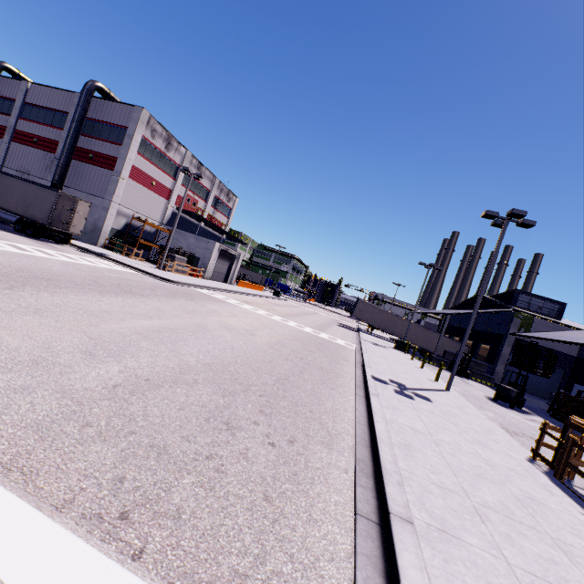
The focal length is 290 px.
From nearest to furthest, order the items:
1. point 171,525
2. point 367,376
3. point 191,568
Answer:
1. point 191,568
2. point 171,525
3. point 367,376

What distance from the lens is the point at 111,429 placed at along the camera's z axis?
4.18 meters

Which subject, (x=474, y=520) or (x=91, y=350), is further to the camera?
(x=91, y=350)

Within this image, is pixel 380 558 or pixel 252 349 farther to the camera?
pixel 252 349

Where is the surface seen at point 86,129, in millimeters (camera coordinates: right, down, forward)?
(-22121, -17510, 31391)

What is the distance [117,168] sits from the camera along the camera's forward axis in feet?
97.8

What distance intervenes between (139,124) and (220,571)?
36627 millimetres

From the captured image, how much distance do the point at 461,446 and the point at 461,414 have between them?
425 centimetres

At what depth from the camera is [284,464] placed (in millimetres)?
4738

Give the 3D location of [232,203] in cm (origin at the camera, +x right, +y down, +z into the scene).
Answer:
(-1077, -1586, 5259)

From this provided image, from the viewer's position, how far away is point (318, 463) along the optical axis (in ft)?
16.8

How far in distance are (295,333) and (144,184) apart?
86.7ft

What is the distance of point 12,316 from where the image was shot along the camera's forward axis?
6828 millimetres

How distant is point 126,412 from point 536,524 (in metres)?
7.20

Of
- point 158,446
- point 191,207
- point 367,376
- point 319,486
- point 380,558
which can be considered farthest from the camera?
point 191,207

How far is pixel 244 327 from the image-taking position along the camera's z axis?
1539 centimetres

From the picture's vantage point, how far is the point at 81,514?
2.84 m

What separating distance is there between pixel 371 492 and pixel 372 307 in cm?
3734

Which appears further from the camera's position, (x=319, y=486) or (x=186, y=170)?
(x=186, y=170)

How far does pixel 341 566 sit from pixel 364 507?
112cm

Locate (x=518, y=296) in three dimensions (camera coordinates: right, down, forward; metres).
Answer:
(25.19, 0.46, 32.44)

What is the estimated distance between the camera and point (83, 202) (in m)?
23.2

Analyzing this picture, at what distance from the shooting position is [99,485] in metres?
3.21
